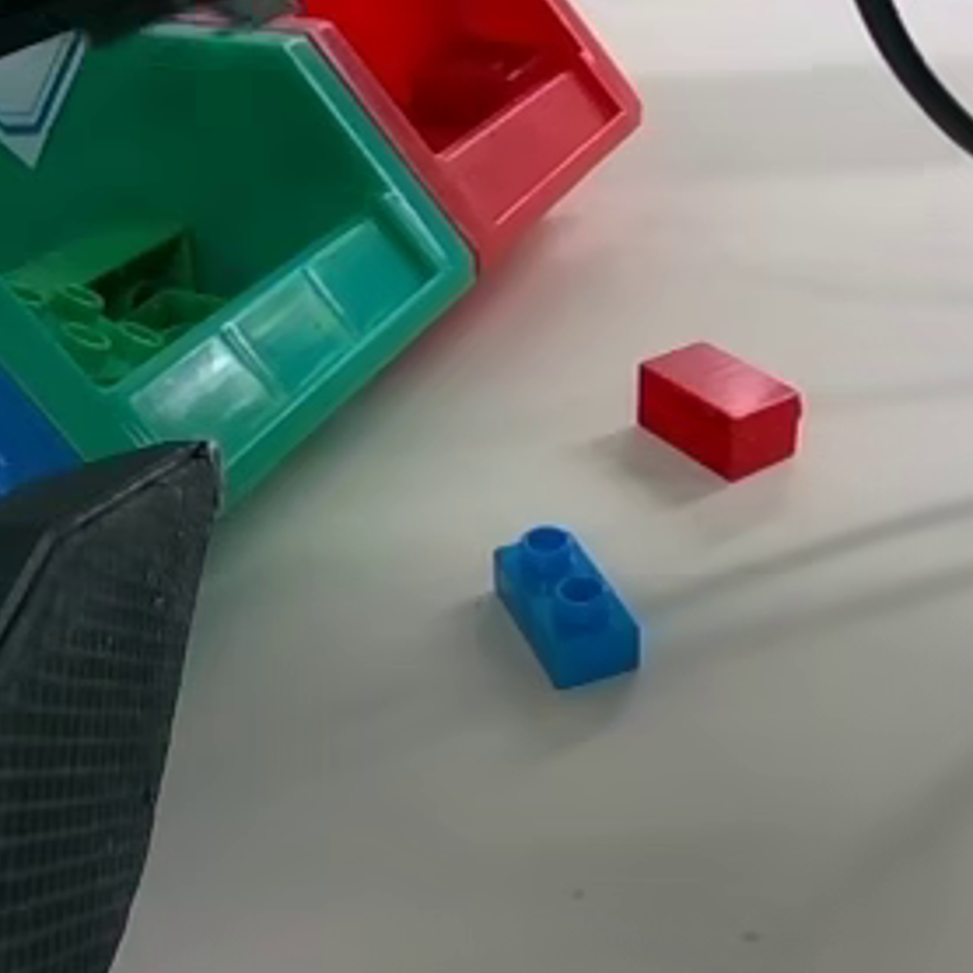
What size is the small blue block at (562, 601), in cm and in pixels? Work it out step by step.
True size ≈ 3.0 cm
Edges: (522, 537), (609, 676)
Size in pixels = √((609 - 522)² + (676 - 537)²) = 164 px
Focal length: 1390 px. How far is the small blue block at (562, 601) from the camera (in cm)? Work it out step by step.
Depth = focal length · true size / size in pixels = 1390 · 3.0 / 164 = 25.4 cm
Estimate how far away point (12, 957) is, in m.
0.07
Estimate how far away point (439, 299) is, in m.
0.30
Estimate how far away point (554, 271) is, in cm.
39.0
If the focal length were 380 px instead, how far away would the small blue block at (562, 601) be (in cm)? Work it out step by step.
Depth = focal length · true size / size in pixels = 380 · 3.0 / 164 = 7.0 cm
